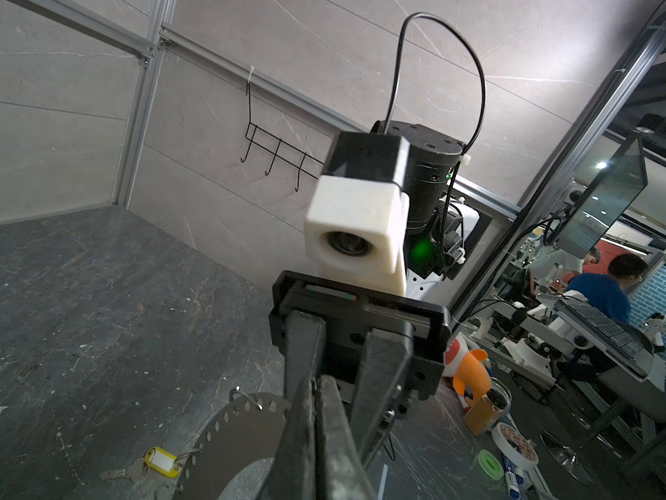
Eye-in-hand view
Question: Point (637, 141) is how far from the camera?
A: 13.1 centimetres B: 25.3 centimetres C: 94.2 centimetres D: 48.8 centimetres
Answer: D

Question: Say the depth of point (291, 202).
A: 165.4 centimetres B: 77.9 centimetres
Answer: B

Question: Which is nearer in depth, point (77, 262) or point (223, 159)?
A: point (223, 159) B: point (77, 262)
Answer: B

Question: What is the depth value of point (458, 19)?
A: 60.9 centimetres B: 33.5 centimetres
Answer: A

Question: What is the distance between the camera and point (385, 88)?
A: 170.3 centimetres B: 66.6 centimetres C: 41.7 centimetres D: 106.5 centimetres
Answer: B

Question: depth of point (348, 113)
A: 69.2 centimetres B: 139.6 centimetres
Answer: A

